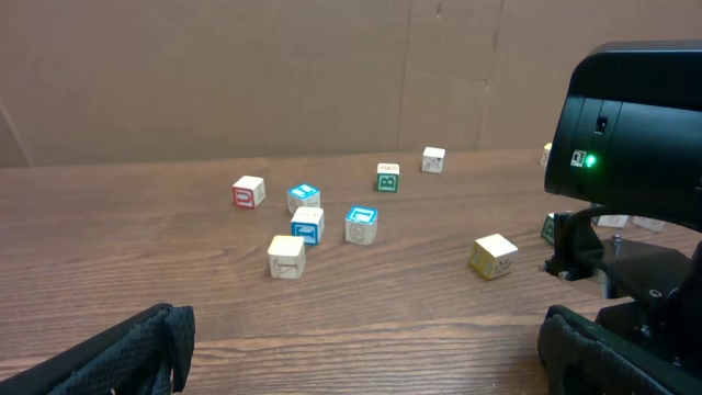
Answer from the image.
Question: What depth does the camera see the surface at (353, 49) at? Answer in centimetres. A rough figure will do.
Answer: 56 centimetres, roughly.

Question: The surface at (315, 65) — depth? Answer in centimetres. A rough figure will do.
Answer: The surface at (315, 65) sits about 57 centimetres away.

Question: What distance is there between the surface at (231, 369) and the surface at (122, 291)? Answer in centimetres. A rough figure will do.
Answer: Approximately 15 centimetres.

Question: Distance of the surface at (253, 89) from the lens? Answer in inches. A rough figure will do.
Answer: 23 inches or so.

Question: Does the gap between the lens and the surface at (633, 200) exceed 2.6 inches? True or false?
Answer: True

